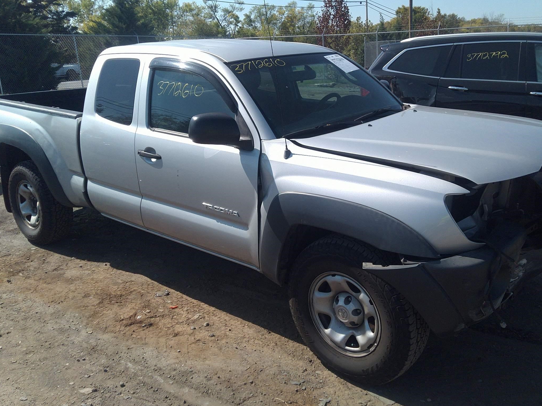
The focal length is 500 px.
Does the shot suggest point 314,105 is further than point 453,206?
Yes

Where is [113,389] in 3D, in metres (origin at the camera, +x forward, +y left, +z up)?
(3.18, 0.97, -1.14)

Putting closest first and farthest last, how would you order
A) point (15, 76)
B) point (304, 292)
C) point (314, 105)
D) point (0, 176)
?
point (304, 292), point (314, 105), point (0, 176), point (15, 76)

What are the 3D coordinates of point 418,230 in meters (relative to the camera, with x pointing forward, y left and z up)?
(2.49, -0.74, -0.14)

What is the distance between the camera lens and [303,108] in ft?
11.8

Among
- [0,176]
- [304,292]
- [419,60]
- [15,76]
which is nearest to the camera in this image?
[304,292]

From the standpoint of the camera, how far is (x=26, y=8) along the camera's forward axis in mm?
28374

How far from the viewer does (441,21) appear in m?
39.1

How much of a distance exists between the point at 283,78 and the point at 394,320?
1971mm

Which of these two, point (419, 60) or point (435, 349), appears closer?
point (435, 349)

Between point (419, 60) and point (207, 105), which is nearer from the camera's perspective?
point (207, 105)

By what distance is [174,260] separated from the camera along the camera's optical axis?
4996 mm

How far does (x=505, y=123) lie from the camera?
3472 mm

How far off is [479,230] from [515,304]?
1.45m

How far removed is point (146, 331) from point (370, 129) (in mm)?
2192

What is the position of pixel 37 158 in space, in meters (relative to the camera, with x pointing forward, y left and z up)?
(4.95, 2.25, 0.44)

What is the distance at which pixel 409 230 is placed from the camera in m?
2.50

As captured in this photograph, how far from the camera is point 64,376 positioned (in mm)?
3351

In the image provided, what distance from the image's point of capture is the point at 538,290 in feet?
12.7

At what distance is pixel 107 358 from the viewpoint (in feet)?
11.5

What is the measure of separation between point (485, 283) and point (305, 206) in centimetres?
104

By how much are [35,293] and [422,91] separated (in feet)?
17.9

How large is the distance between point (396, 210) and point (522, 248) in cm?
84
